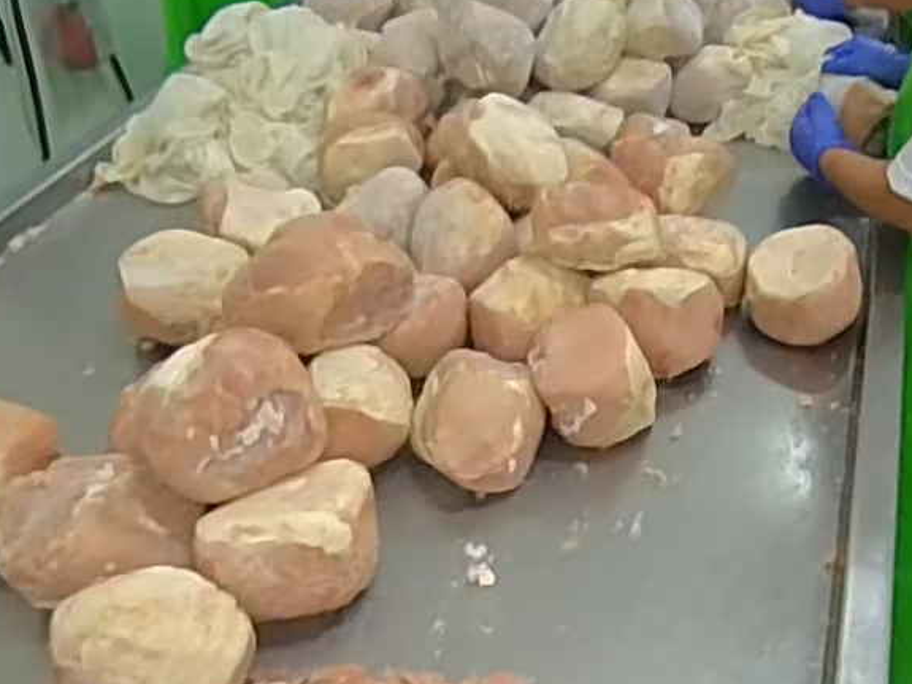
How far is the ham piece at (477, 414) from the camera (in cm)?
91.5
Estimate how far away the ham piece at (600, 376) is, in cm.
94.1
